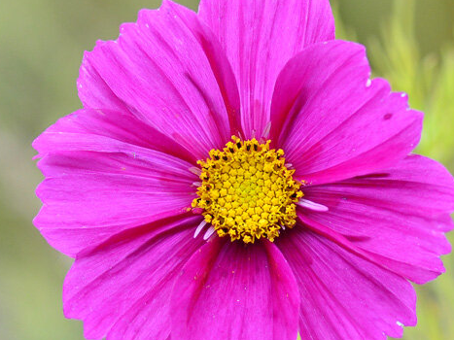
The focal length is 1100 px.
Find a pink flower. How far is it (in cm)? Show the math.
Location: (240, 186)
Edge pixels: (83, 56), (411, 323)
Size in the image = √((411 - 83)² + (323 - 56)²) = 423 px
Real size ≈ 6.7 cm
Depth = focal length × real size / size in the image = 1100 × 6.7 / 423 = 17.4 cm
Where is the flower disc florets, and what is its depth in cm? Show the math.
Location: (247, 190)
Edge pixels: (209, 156), (289, 226)
Size in the image = √((289 - 209)² + (226 - 156)²) = 106 px
Real size ≈ 1.8 cm
Depth = focal length × real size / size in the image = 1100 × 1.8 / 106 = 18.7 cm
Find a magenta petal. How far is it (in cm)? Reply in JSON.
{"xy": [262, 30], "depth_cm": 17.5}
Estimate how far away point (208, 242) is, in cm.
18.2
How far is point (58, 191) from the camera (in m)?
0.172
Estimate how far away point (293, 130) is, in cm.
18.0
